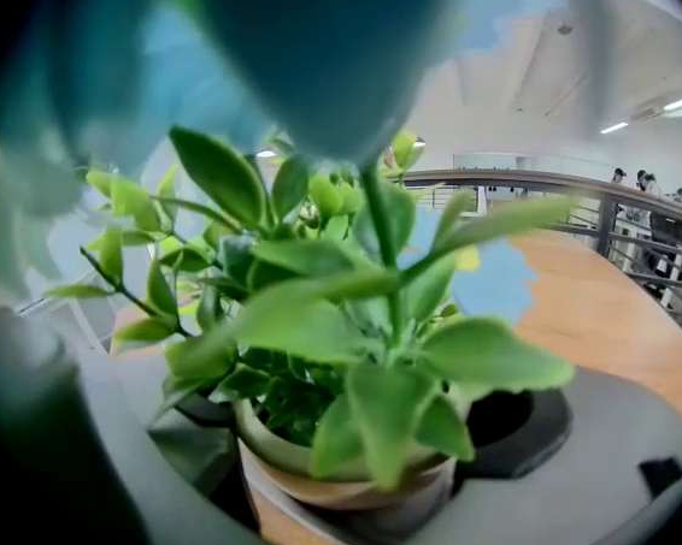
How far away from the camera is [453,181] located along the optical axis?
728 mm

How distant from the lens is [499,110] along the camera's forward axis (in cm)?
299.4

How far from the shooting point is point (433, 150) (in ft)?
16.451

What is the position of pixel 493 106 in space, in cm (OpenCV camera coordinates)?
(448.5, -490.9, 301.5)

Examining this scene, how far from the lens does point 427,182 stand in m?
0.806

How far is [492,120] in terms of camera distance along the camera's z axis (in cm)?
336.6

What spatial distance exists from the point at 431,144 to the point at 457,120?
1.184 meters

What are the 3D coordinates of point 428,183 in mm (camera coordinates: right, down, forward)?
(447, -457, 807)

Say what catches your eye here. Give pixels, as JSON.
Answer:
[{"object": "pot", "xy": [334, 486]}, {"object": "leaves", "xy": [370, 324]}]

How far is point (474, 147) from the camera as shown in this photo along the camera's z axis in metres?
4.286

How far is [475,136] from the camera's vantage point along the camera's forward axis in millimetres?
4020

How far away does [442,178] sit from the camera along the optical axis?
748 millimetres
